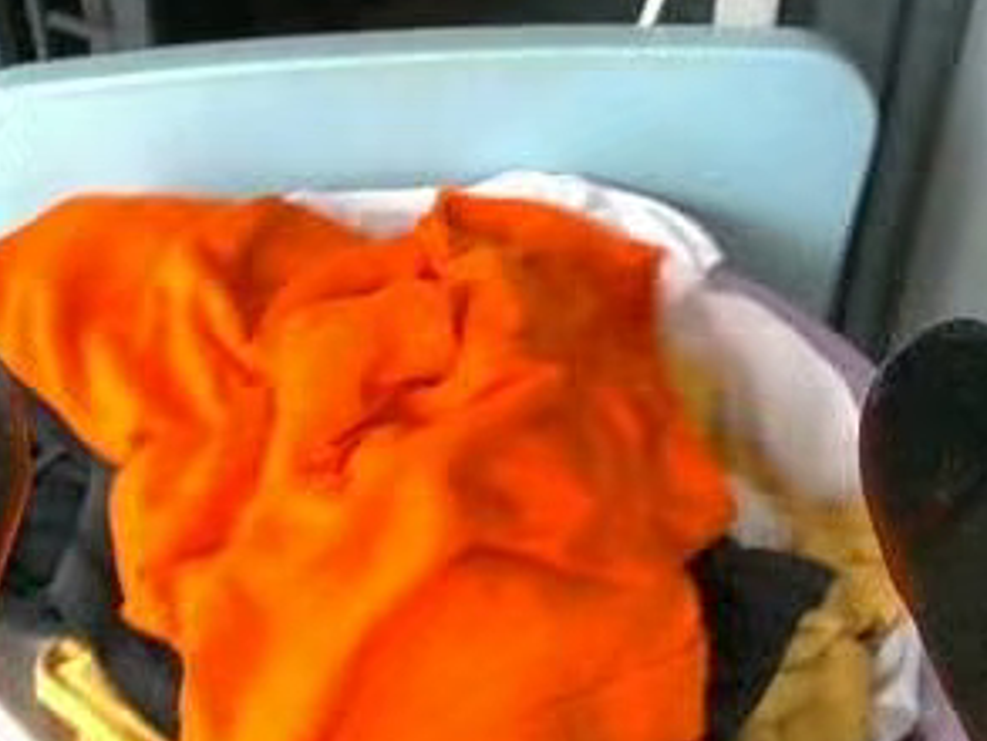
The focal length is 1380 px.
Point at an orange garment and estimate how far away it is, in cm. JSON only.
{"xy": [416, 486], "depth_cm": 31.8}
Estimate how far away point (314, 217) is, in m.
0.461
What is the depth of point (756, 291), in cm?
49.9
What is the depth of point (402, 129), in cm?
54.8
